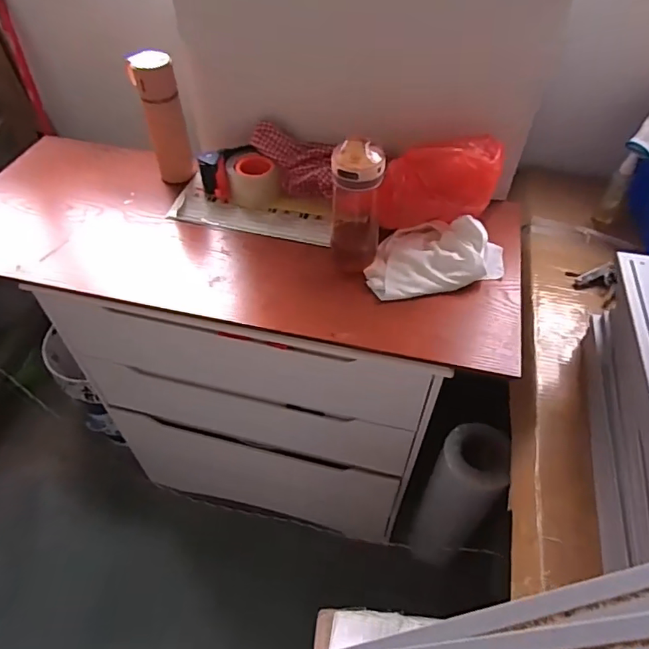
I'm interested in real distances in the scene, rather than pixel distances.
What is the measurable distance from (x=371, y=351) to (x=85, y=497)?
40.89 inches

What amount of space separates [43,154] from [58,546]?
974mm

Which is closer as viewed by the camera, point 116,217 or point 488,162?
point 488,162

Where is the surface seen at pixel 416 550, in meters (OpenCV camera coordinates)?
(0.239, 0.587, 1.295)

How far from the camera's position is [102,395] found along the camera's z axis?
3.573 ft

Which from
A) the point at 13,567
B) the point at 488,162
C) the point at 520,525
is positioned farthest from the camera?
the point at 13,567

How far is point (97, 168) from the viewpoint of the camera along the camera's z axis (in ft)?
3.288

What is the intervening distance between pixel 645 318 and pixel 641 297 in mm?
32

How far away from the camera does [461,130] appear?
91.2cm

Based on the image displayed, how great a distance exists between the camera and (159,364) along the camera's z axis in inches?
37.44

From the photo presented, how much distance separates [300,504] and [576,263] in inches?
39.04

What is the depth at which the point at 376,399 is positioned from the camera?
0.866 metres

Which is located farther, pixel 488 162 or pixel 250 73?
pixel 250 73

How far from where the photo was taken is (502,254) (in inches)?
32.66

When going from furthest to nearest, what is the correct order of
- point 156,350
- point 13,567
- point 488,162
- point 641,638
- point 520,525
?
1. point 13,567
2. point 156,350
3. point 488,162
4. point 520,525
5. point 641,638

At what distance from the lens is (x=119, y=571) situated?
1.338 m

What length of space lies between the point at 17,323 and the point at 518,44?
1.537m

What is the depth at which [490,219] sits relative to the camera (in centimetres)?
90.1

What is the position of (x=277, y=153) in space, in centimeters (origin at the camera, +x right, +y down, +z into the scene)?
(-8.5, -31.1, 90.5)

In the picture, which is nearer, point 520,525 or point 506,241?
point 520,525

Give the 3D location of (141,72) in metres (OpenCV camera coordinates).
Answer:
(-0.306, -0.421, 0.832)

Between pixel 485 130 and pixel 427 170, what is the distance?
0.210m

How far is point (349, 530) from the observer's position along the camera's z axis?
1402 millimetres
